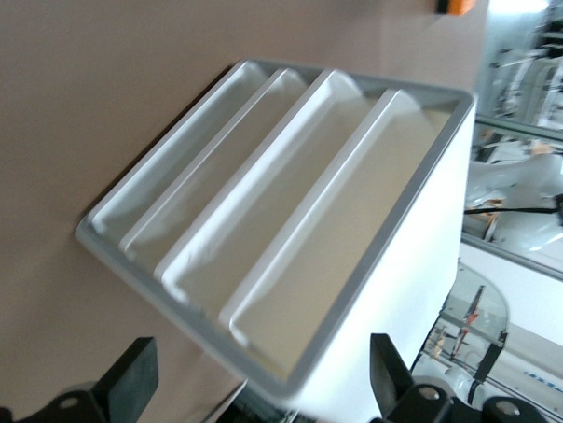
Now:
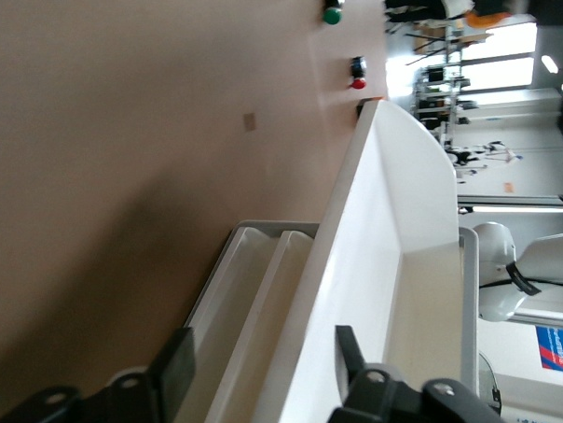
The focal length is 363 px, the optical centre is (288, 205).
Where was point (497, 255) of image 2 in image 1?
[546, 184]
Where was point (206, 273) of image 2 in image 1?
[194, 97]
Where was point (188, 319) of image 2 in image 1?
[165, 134]
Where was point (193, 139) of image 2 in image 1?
out of view
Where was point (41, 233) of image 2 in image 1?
out of view
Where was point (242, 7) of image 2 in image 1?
out of view
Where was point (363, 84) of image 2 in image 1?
out of view
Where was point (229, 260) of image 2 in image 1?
[219, 90]
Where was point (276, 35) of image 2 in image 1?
out of view
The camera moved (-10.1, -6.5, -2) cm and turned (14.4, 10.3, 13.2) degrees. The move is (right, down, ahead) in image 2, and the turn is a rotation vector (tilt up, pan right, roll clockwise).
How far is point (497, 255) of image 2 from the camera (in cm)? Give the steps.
Same point in image 1: (546, 184)
Lens distortion: small
Without the rotation = (546, 184) rotated by (-14.4, -10.3, -13.2) degrees = (458, 227)
Disparity in x = 458 - 497 = -39 px
Pixels from centre = 458 - 288 = 170 px
Depth = (focal length × move right - pixels from centre × move ahead) / disparity = (363 × (-10.1) - 170 × (-2)) / (-39) = (-3666.3 - (-340)) / (-39) = -3326.3 / (-39) = 85.3 cm
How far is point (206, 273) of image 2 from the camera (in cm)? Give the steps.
Same point in image 1: (194, 97)
Lens distortion: small
Without the rotation = (194, 97) rotated by (-14.4, -10.3, -13.2) degrees = (112, 219)
Disparity in x = 112 - 206 = -94 px
Pixels from centre = 112 - 288 = -176 px
Depth = (focal length × move right - pixels from centre × move ahead) / disparity = (363 × (-10.1) - (-176) × (-2)) / (-94) = (-3666.3 - 352) / (-94) = -4018.3 / (-94) = 42.7 cm
